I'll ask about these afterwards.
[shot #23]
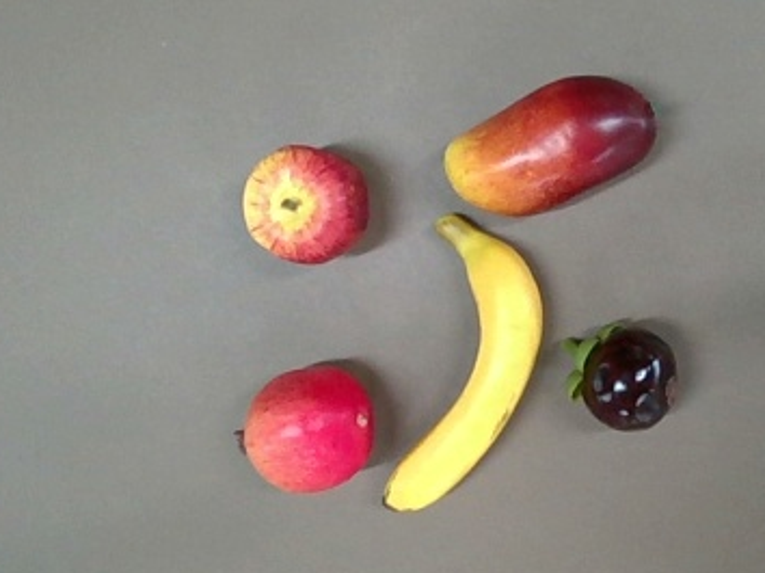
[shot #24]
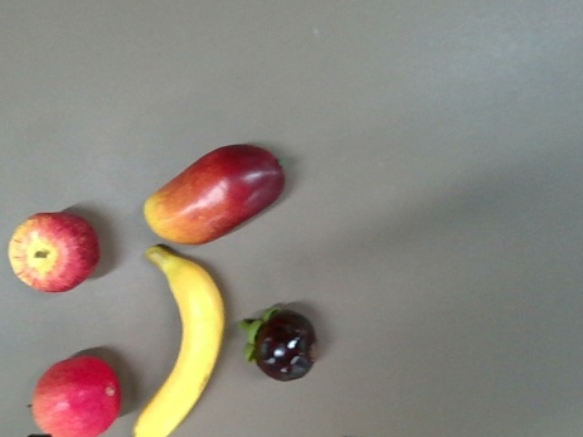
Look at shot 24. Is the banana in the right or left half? left
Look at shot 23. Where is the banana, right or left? right
